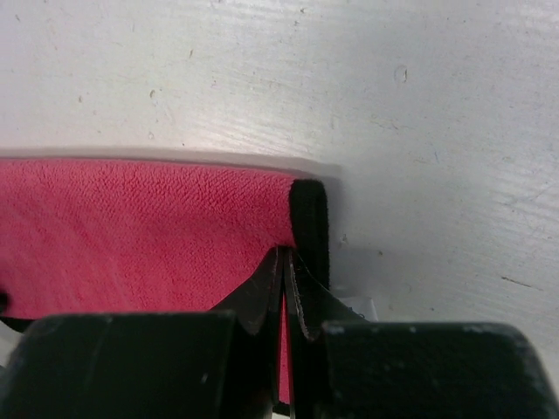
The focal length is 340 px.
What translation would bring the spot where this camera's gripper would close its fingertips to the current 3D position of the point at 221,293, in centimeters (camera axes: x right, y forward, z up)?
(-3.1, 2.3, -2.2)

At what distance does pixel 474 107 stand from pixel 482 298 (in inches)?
2.74

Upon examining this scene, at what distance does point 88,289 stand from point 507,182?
0.228m

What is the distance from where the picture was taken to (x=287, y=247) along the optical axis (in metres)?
0.141

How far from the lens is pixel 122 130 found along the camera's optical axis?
0.159 metres

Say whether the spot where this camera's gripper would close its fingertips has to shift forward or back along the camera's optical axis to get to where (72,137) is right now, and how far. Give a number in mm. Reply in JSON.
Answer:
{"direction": "forward", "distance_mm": 24}

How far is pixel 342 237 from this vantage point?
0.139m

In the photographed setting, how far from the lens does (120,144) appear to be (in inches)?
6.42

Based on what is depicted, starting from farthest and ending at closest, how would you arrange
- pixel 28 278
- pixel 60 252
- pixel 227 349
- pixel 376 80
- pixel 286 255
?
pixel 28 278, pixel 60 252, pixel 286 255, pixel 376 80, pixel 227 349

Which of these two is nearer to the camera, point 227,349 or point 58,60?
point 227,349

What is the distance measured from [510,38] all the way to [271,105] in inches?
2.98

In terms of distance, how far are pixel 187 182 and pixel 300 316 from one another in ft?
0.294

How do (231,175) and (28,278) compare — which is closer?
(231,175)

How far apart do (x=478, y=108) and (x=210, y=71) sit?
0.310ft

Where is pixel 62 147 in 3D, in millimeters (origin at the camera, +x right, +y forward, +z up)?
(-118, 179, 35)

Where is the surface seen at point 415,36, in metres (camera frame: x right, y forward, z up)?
(0.038, 0.102, 0.053)

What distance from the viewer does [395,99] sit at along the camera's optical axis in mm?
111

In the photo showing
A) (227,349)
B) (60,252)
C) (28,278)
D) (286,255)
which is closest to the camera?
(227,349)

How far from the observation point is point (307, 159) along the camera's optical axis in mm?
131

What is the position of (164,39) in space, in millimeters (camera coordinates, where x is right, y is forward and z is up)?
(-47, 132, 68)

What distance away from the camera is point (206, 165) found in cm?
14.6

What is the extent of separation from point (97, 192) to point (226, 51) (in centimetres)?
9.5

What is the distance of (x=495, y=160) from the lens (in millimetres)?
107

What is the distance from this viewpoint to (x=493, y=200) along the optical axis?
11.2 centimetres

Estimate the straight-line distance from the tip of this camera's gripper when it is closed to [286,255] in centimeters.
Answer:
1.6

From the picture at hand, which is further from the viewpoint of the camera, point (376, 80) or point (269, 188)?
point (269, 188)

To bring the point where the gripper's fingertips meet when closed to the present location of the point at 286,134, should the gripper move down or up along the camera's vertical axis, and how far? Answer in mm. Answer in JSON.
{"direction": "up", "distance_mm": 48}
